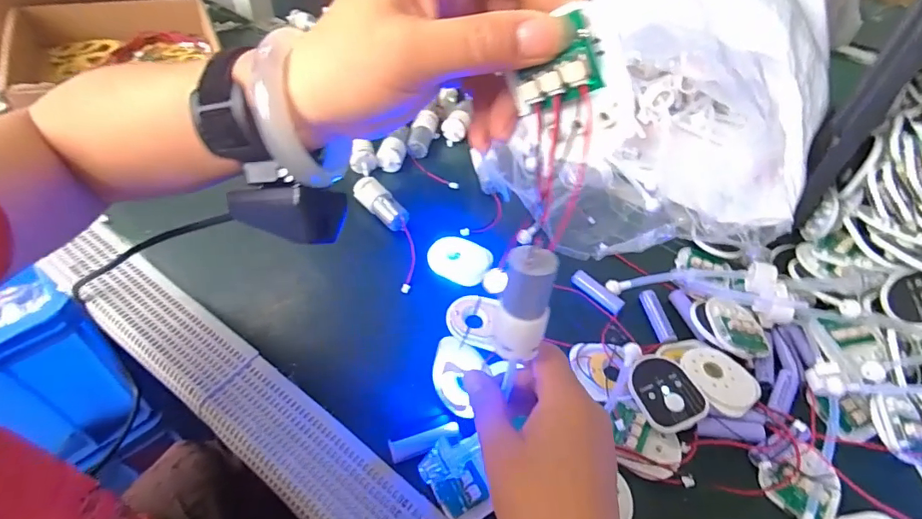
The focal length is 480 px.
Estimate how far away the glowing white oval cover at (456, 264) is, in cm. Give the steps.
Edges: (430, 245), (486, 273)
Physical size ~ 5.9 cm
Apparent size = sqrt((486 - 430)**2 + (273 - 245)**2) = 63 px
Distance = focal length * physical size / apparent size = 480 * 5.9 / 63 = 45.0 cm
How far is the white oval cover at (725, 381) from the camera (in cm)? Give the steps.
Edges: (689, 349), (750, 409)
Physical size ~ 6.8 cm
Apparent size = sqrt((750 - 689)**2 + (409 - 349)**2) = 86 px
Distance = focal length * physical size / apparent size = 480 * 6.8 / 86 = 38.0 cm
